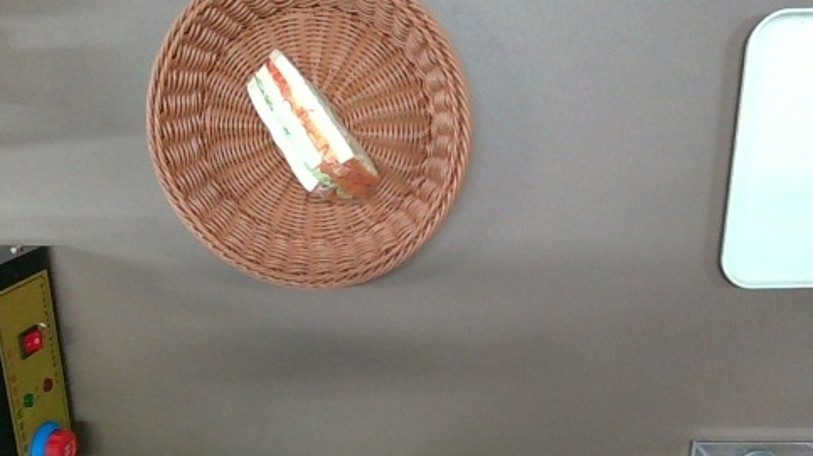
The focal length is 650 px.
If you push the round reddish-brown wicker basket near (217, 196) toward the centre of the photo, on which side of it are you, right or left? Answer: Left
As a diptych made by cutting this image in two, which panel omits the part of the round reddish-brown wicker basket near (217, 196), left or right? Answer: Right
